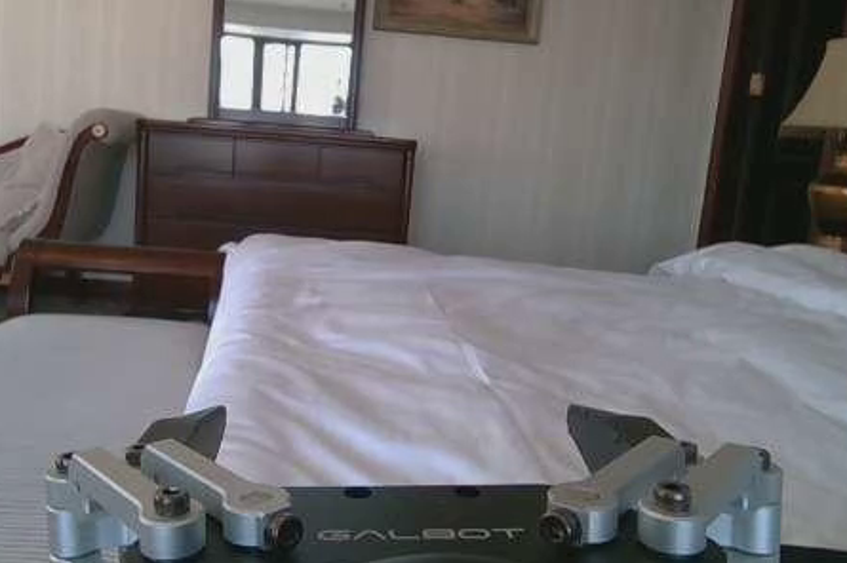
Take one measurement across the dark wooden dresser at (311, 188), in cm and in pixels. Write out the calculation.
Actual size ≈ 112.2 cm
Opposite edges: (139, 182), (409, 192)
Size in the image = sqrt((409 - 139)^2 + (192 - 182)^2) = 270 px
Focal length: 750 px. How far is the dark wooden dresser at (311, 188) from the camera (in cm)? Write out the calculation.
Distance from the camera = focal length * actual size / size in the image = 750 * 112.2 / 270 = 311.7 cm
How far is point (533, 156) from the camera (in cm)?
369.0
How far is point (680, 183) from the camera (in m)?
3.770
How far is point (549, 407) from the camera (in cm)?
72.5
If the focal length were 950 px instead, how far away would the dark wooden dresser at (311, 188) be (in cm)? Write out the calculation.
Distance from the camera = focal length * actual size / size in the image = 950 * 112.2 / 270 = 394.8 cm
